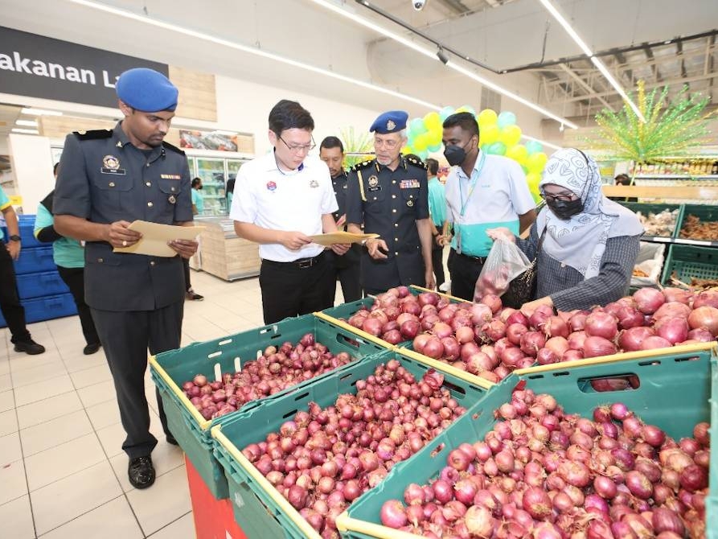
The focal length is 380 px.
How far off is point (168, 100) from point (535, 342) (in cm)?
180

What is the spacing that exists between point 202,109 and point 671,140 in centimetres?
813

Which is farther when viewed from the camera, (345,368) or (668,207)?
(668,207)

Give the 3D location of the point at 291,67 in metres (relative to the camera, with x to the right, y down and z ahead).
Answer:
(-1.72, -5.17, 9.78)

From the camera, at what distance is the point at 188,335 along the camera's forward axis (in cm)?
436

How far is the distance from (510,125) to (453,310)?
4918 millimetres

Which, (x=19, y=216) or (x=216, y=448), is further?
(x=19, y=216)

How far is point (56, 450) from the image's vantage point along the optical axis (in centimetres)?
251

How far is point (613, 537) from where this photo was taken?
717 mm

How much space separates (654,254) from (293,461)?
12.8ft

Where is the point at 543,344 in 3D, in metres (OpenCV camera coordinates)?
(0.64, 0.26, 1.30)

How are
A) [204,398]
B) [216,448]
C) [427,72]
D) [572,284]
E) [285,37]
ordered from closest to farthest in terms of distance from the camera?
1. [216,448]
2. [204,398]
3. [572,284]
4. [285,37]
5. [427,72]

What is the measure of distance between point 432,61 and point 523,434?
469 inches

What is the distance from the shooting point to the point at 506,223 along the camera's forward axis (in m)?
2.61

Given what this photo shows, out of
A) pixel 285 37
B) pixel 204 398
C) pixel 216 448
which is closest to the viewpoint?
pixel 216 448

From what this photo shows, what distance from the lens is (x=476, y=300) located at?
80.8 inches

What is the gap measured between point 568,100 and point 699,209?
1516 cm

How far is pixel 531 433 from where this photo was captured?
1.02m

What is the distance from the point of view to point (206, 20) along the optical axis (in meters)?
7.92

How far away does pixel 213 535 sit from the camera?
1.44m

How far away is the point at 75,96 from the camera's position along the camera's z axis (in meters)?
6.74

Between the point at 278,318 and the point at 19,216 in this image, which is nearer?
the point at 278,318

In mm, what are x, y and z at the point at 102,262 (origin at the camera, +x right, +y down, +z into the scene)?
(-1214, -33, 1839)
